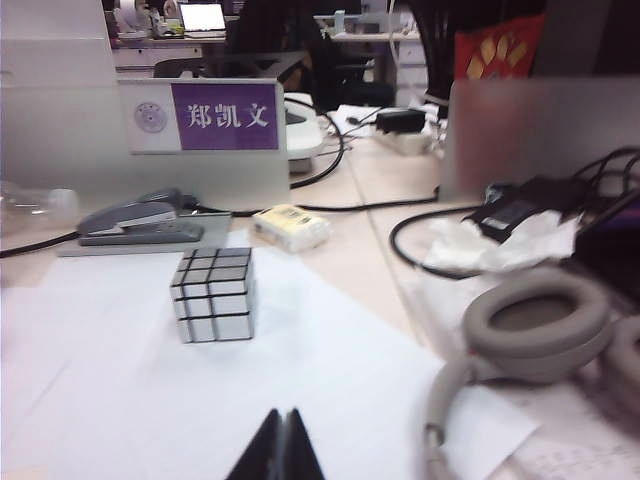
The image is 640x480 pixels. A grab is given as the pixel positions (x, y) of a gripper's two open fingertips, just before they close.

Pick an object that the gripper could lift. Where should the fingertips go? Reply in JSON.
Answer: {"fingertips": [[165, 296], [271, 291]]}

